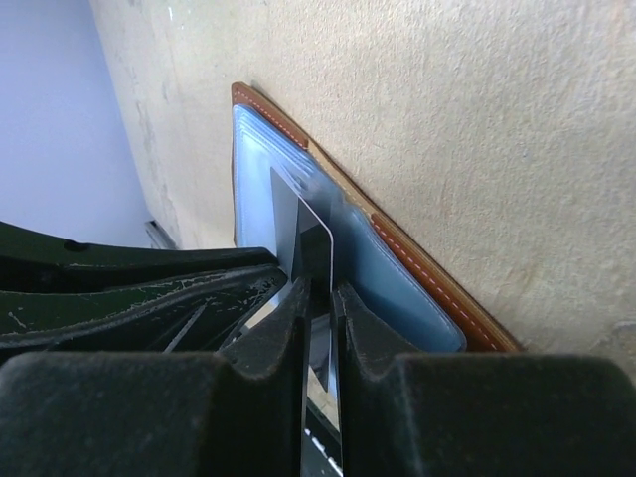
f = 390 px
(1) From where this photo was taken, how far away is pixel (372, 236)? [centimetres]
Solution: 12.3
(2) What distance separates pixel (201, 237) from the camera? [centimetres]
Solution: 36.3
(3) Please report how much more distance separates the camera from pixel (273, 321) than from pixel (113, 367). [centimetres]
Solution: 6.5
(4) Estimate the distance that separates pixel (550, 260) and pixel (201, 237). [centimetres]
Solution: 32.6
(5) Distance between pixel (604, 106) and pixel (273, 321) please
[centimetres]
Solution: 8.1
